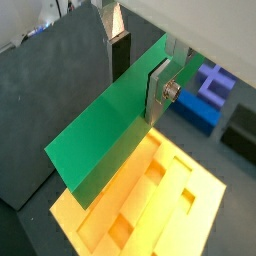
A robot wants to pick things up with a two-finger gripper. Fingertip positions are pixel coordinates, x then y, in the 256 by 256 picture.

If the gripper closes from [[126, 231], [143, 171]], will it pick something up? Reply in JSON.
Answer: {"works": true}

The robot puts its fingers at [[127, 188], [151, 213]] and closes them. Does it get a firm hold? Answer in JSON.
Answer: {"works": true}

